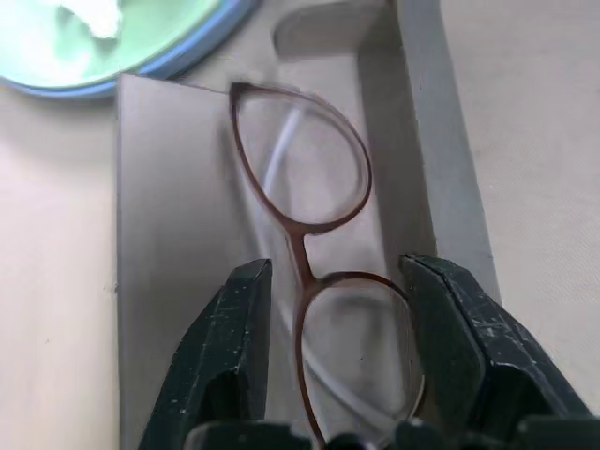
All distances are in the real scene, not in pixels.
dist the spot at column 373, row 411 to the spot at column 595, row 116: 13 centimeters
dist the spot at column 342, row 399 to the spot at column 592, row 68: 14 centimeters
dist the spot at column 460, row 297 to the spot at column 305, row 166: 8 centimeters
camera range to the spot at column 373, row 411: 12 centimeters
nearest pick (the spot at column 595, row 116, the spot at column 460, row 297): the spot at column 460, row 297
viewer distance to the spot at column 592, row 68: 13 centimeters
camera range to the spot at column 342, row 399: 12 centimeters
